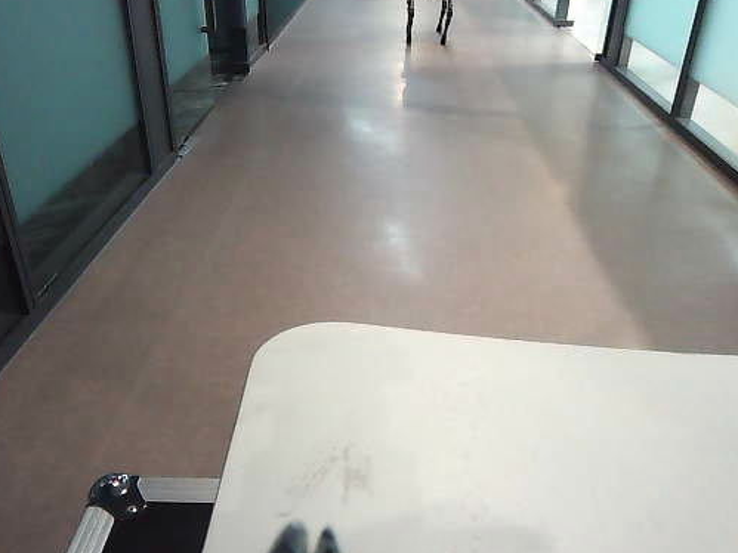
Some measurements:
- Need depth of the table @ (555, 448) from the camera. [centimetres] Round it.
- Around 31 cm.
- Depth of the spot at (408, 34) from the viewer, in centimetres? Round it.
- Somewhere near 379 cm.
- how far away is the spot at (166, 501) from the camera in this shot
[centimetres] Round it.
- I'd say 55 cm.
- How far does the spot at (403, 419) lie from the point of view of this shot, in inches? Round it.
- It's about 13 in away.
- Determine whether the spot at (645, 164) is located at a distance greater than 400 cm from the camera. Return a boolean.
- false
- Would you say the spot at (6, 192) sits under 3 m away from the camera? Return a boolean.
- true
